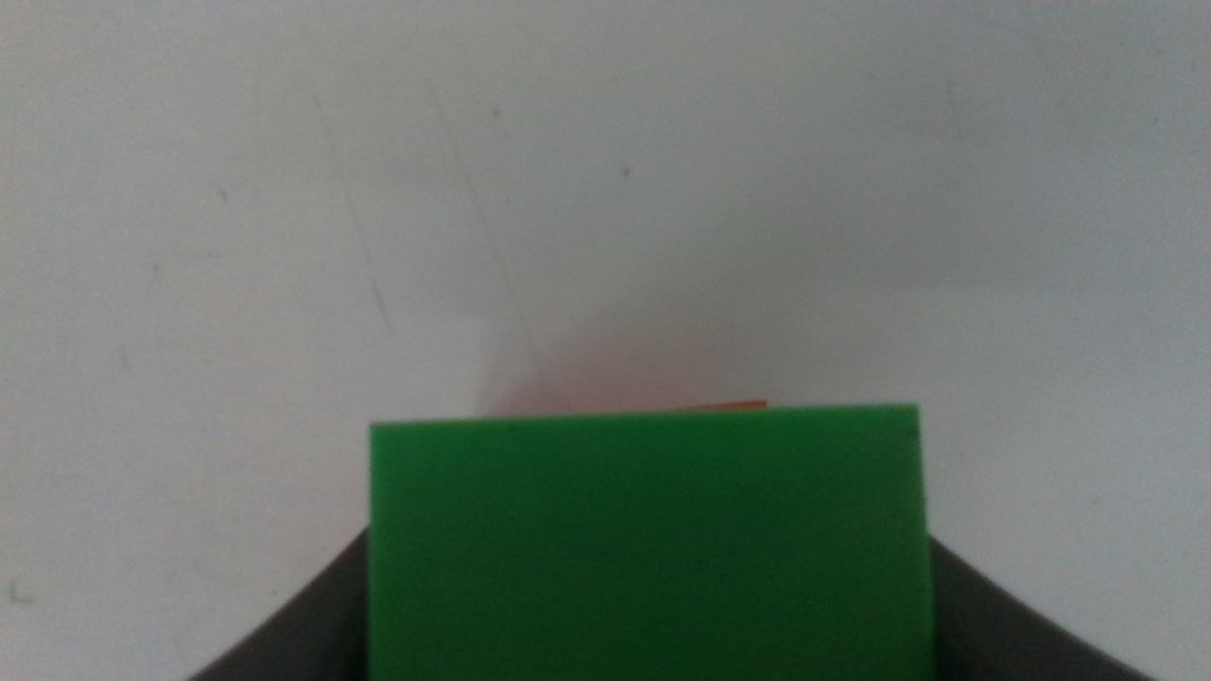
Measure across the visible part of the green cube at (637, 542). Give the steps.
True size ≈ 5.6 cm
Edge pixels: (369, 542), (930, 542)
Apparent size = 930 − 369 = 561 px
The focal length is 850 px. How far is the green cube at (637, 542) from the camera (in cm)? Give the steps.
Depth = focal length × true size / apparent size = 850 × 5.6 / 561 = 8.5 cm
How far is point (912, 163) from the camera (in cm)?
17.9
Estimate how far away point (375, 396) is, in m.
0.171
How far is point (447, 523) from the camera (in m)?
0.083
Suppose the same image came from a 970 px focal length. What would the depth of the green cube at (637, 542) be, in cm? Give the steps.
Depth = focal length × true size / apparent size = 970 × 5.6 / 561 = 9.7 cm
